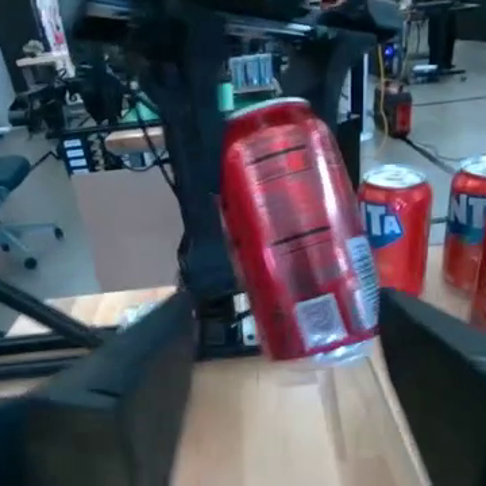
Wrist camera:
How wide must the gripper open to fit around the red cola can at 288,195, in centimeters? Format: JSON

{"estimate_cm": 6.1}

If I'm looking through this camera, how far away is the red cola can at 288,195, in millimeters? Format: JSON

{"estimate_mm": 198}

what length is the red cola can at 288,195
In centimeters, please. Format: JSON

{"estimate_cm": 12.1}

